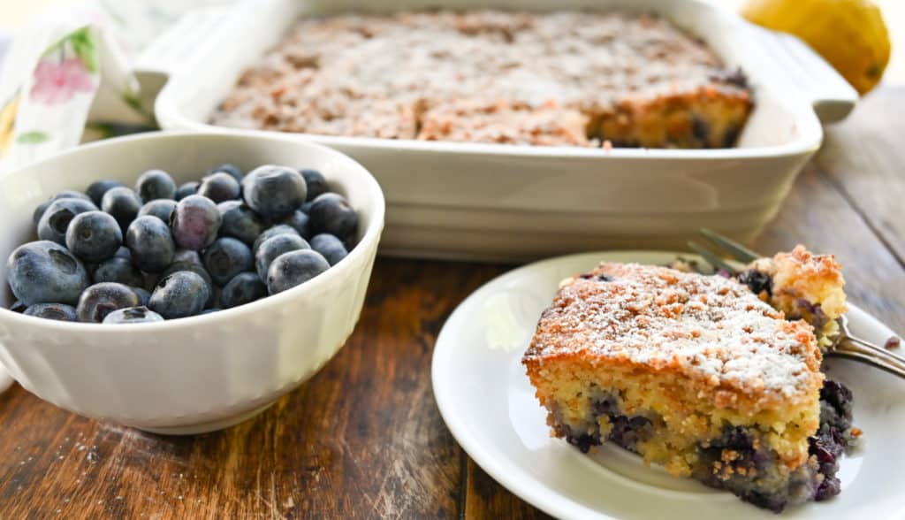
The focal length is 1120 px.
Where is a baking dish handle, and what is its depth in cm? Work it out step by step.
Position in the image: (807, 74)
Edges: (749, 25), (849, 112)
Apparent span = sqrt((849 - 749)^2 + (112 - 25)^2) = 133 px
True span: about 4.9 cm
Depth = focal length * true span / apparent span = 1120 * 4.9 / 133 = 41.3 cm
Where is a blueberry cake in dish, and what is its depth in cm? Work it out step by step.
Position in the image: (494, 82)
Edges: (240, 79), (748, 89)
Apparent span = sqrt((748 - 240)^2 + (89 - 79)^2) = 508 px
True span: about 19.9 cm
Depth = focal length * true span / apparent span = 1120 * 19.9 / 508 = 43.9 cm
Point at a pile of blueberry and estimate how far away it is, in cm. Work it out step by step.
Position in the image: (178, 246)
Edges: (9, 272), (353, 216)
Apparent span = sqrt((353 - 9)^2 + (272 - 216)^2) = 349 px
True span: about 9.4 cm
Depth = focal length * true span / apparent span = 1120 * 9.4 / 349 = 30.2 cm
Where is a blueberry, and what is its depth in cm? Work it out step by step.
Position in the image: (45, 273)
Edges: (6, 265), (87, 283)
Apparent span = sqrt((87 - 6)^2 + (283 - 265)^2) = 83 px
True span: about 2.1 cm
Depth = focal length * true span / apparent span = 1120 * 2.1 / 83 = 28.3 cm
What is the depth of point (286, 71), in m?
0.446
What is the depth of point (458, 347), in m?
0.319
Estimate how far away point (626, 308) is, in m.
0.299
